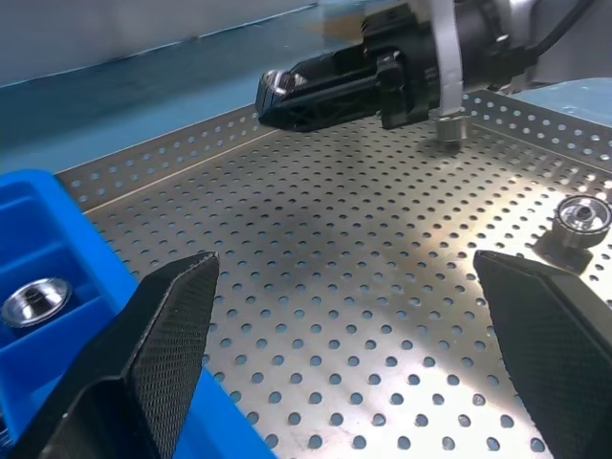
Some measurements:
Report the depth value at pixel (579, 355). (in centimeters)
Roughly 6.5cm from the viewpoint.

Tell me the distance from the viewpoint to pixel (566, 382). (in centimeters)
Looks like 6.9cm.

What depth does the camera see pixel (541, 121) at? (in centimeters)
Close to 38.8cm.

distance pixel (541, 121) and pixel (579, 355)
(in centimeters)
My estimate is 40.0cm.

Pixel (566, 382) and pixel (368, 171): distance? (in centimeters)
That's roughly 30.8cm.

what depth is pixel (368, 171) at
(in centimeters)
36.4cm from the camera.

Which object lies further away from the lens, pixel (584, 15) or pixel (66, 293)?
The farther one is pixel (66, 293).

